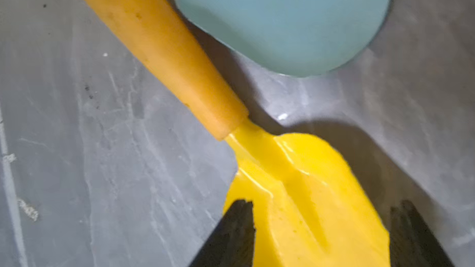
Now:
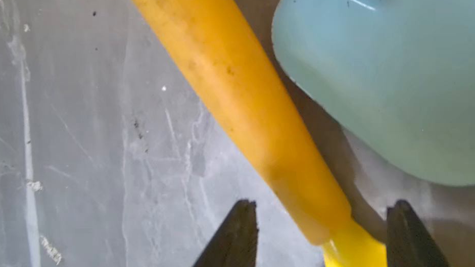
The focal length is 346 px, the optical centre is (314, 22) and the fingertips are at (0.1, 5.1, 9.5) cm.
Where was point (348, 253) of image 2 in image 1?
[248, 145]
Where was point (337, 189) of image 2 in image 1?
[236, 99]
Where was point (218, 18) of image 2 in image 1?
out of view
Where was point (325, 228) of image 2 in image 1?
[227, 127]
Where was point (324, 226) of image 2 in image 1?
[226, 125]
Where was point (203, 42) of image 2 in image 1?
out of view
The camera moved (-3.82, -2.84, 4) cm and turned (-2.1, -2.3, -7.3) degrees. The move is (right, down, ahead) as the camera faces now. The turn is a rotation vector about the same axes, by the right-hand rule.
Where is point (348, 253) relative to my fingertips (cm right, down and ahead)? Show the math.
Match in image 1: (248, 145)
Lens distortion: small
Corrected for the turn = (248, 145) rotated by (2.1, 2.3, 7.3) degrees = (249, 122)
Shift in y = 122 - 253 = -131 px
Pixels from centre = 122 - 22 = 100 px
Depth = (focal length × move down - pixels from centre × move ahead) / shift = (346 × (-2.84) - 100 × 4) / (-131) = (-982.64 - 400) / (-131) = -1382.64 / (-131) = 10.6 cm
Right of the camera ≈ 1.0 cm
Down from the camera ≈ 6.7 cm
Offset = (right, down, depth) - fingertips = (1.0, 6.7, 10.6) - (0.1, 5.1, 9.5) = (0.9, 1.6, 1.1) cm
If I closed now, would that point be between the fingertips? maybe
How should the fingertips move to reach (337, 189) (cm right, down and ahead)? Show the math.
Match in image 1: (236, 99)
Lens distortion: small
Corrected for the turn = (236, 99) rotated by (2.1, 2.3, 7.3) degrees = (243, 76)
Shift in y = 76 - 189 = -113 px
Pixels from centre = 76 - 22 = 54 px
Depth = (focal length × move down - pixels from centre × move ahead) / shift = (346 × (-2.84) - 54 × 4) / (-113) = (-982.64 - 216) / (-113) = -1198.64 / (-113) = 10.6 cm
Right of the camera ≈ 0.7 cm
Down from the camera ≈ 4.8 cm
Offset = (right, down, depth) - fingertips = (0.7, 4.8, 10.6) - (0.1, 5.1, 9.5) = (0.6, -0.3, 1.1) cm
If I closed now, would that point be between the fingertips? maybe
